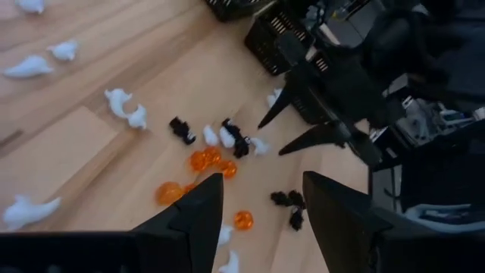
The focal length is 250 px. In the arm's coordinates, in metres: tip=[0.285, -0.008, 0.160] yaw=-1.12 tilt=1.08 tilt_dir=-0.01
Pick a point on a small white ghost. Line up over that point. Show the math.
Small white ghost: pixel (24, 213)
Going straight down, the gripper lands at: (137, 237)
Error right in the image ≈ -0.084 m
Error up in the image ≈ 0.005 m
Image right, in the arm's axes = (cos(yaw), sin(yaw)) = (cos(-1.12), sin(-1.12)) = (0.436, -0.900)
Image up, in the arm's axes = (-sin(yaw), cos(yaw)) = (0.900, 0.436)
Move = error right * image right + error up * image up = -0.084 * (0.436, -0.900) + 0.005 * (0.900, 0.436) = (-0.032, 0.078) m
New position = tip + move = (0.285, -0.008) + (-0.032, 0.078) = (0.253, 0.070) m
Length of the move = sqrt((-0.032)^2 + 0.078^2) = 0.084 m
Lined up before the move (within 0.02 m)? 0.084 >= 0.02, so no
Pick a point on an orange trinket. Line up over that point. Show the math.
Orange trinket: pixel (243, 218)
Going straight down, the gripper lands at: (137, 237)
Error right in the image ≈ 0.114 m
Error up in the image ≈ 0.034 m
Image right, in the arm's axes = (cos(yaw), sin(yaw)) = (cos(-1.12), sin(-1.12)) = (0.436, -0.900)
Image up, in the arm's axes = (-sin(yaw), cos(yaw)) = (0.900, 0.436)
Move = error right * image right + error up * image up = 0.114 * (0.436, -0.900) + 0.034 * (0.900, 0.436) = (0.080, -0.088) m
New position = tip + move = (0.285, -0.008) + (0.080, -0.088) = (0.365, -0.096) m
Length of the move = sqrt(0.080^2 + (-0.088)^2) = 0.119 m
Lined up before the move (within 0.02 m)? 0.119 >= 0.02, so no
